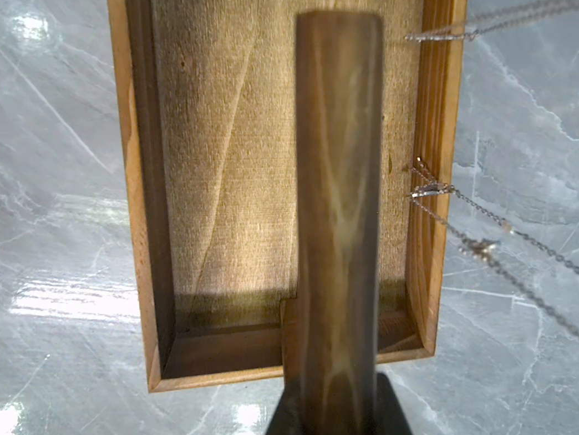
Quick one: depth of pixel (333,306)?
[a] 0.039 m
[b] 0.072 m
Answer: b
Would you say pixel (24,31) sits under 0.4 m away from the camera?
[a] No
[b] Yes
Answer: b
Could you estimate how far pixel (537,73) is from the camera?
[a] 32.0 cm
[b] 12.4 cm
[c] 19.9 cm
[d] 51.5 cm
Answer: c
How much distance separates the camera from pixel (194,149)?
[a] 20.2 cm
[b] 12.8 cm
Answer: a
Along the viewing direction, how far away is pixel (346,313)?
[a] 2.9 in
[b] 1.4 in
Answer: a
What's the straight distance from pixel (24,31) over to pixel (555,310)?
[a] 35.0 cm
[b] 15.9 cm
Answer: a
